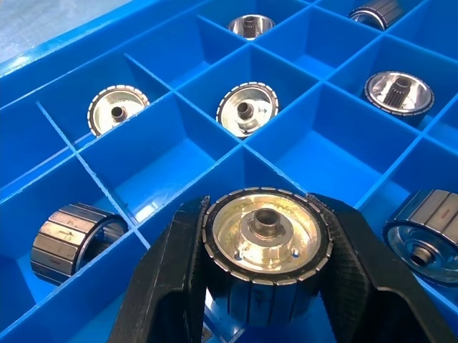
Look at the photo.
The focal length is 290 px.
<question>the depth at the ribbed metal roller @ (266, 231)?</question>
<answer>Around 75 mm.</answer>
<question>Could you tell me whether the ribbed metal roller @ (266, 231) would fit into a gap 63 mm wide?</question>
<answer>Yes.</answer>
